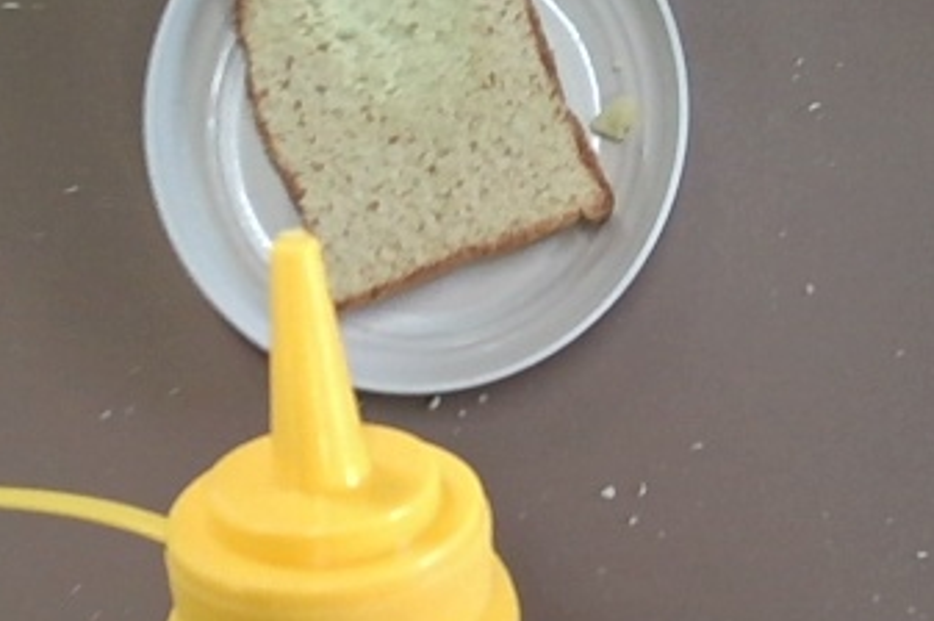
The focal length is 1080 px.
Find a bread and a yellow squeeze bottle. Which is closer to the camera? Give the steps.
Bread: pixel (425, 142), depth ≈ 38.9 cm
Yellow squeeze bottle: pixel (345, 619), depth ≈ 11.3 cm
Depths: 11.3 < 38.9
Answer: yellow squeeze bottle
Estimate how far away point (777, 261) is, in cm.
40.1
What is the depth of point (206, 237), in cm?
40.3
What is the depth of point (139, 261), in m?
0.429
